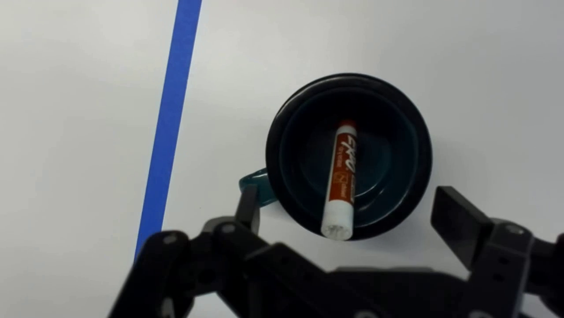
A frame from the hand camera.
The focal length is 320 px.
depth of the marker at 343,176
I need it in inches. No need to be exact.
8 inches
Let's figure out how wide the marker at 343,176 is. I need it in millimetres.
17 millimetres
